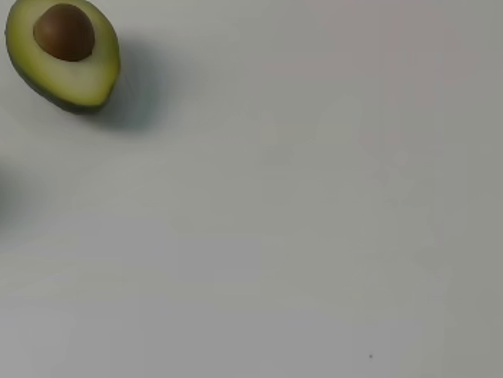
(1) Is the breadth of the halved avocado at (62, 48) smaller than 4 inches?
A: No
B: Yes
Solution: B
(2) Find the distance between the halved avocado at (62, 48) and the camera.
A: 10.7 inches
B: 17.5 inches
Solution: B
